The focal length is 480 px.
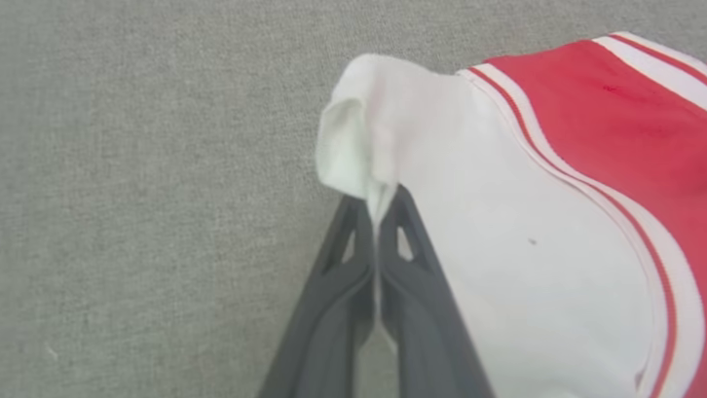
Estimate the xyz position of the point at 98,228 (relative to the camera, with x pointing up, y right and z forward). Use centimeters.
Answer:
(-1.2, -10.5, 20.8)

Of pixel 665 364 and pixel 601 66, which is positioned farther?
pixel 601 66

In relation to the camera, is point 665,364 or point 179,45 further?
point 179,45

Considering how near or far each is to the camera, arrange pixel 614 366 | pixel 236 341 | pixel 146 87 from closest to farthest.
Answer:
pixel 614 366 < pixel 236 341 < pixel 146 87

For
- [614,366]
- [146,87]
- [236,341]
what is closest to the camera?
[614,366]

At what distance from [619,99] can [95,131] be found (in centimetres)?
24.0

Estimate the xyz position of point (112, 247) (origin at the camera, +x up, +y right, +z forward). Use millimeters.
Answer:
(-20, -98, 205)

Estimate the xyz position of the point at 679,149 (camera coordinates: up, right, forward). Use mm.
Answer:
(22, 146, 198)

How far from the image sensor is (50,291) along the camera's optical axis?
0.200m

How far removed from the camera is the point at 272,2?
0.831 ft

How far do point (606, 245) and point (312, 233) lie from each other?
0.115m

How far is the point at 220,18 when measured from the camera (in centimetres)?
24.9

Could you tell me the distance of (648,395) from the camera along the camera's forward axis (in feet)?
0.516

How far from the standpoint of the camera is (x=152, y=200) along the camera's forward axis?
0.212 metres

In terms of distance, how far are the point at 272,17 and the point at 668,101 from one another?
0.201 metres

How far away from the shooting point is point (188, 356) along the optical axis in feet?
0.626

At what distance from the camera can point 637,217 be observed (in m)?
0.176

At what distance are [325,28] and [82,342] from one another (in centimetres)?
17.6

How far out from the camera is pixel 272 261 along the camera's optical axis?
0.660 ft

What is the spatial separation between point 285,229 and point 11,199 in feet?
0.391

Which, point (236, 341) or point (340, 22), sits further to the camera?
point (340, 22)

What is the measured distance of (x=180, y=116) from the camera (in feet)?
0.741

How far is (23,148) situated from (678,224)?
28.3 centimetres
